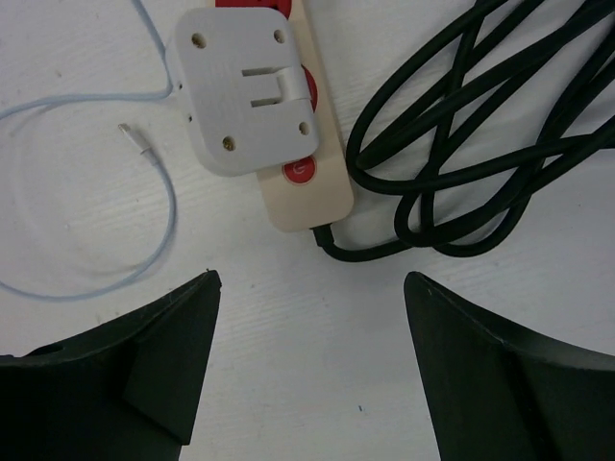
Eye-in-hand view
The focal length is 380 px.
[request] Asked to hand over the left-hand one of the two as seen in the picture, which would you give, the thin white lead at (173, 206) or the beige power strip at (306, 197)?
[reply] the thin white lead
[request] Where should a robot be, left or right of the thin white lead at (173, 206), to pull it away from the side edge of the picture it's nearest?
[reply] right
